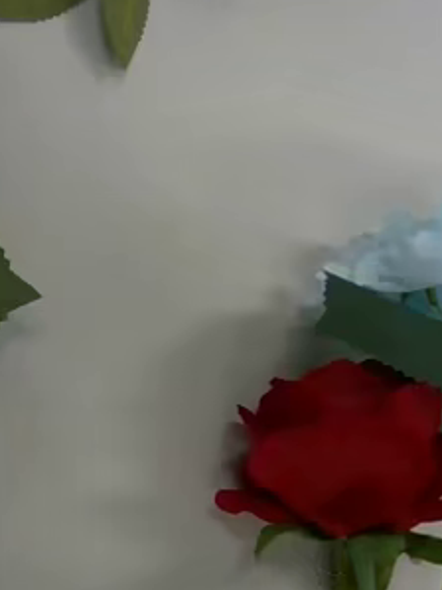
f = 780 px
Between the spot at (166,437) and the spot at (366,198), the more distant from the lens is the spot at (366,198).
The vector from the spot at (366,198) to the spot at (190,383) has a length of 0.132 m.
Straight-line distance, the spot at (24,257) to the spot at (346,555): 0.177 m.
The depth at the spot at (66,0) is 0.307 m.
As the crow flies, the spot at (8,18) to the spot at (66,0) is 0.026 m.
